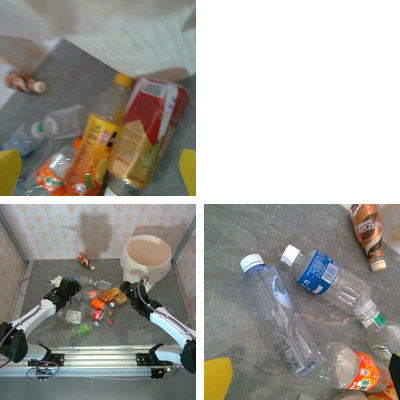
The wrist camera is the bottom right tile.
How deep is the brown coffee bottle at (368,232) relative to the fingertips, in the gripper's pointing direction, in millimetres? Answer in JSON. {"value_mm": 322}
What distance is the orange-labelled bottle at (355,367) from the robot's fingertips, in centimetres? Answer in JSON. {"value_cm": 15.8}
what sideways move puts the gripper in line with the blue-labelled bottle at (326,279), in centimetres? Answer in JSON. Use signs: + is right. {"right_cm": 2.5}
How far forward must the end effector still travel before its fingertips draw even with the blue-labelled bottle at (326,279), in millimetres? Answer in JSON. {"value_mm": 171}
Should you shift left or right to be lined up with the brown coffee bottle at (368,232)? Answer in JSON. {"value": "right"}
